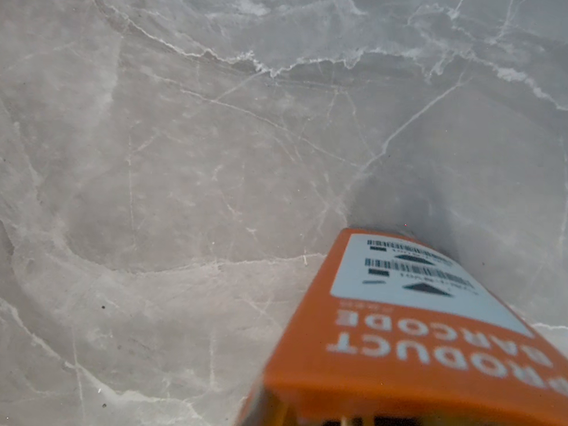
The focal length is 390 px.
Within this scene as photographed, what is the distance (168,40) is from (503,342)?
0.185m

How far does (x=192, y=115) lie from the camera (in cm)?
19.0

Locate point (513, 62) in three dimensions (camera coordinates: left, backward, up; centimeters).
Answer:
(-9.3, -14.0, 5.8)

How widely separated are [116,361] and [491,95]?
0.666 feet

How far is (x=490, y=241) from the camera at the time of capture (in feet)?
0.480

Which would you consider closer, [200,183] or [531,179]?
[531,179]

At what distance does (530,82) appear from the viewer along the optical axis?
0.138 meters

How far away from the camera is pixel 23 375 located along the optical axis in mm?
224

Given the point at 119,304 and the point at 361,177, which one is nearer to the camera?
the point at 361,177

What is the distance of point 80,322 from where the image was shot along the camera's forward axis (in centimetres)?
21.3

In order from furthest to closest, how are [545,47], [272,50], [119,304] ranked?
[119,304]
[272,50]
[545,47]

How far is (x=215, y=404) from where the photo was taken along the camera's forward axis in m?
0.190

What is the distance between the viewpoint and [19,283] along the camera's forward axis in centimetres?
22.4

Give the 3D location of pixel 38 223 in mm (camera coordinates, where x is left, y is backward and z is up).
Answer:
(115, -220, -4)

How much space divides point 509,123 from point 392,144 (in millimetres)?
48

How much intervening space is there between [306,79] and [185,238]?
8.7 centimetres

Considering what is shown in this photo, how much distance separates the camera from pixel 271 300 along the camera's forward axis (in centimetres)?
17.9

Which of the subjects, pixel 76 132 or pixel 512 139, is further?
pixel 76 132

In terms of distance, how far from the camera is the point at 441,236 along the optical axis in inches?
6.02

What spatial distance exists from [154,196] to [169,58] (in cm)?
6.0

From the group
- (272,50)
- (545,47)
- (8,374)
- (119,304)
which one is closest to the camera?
(545,47)

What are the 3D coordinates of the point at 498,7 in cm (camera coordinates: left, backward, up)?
(-8.8, -14.2, 7.9)

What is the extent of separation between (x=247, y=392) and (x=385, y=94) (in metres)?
0.137
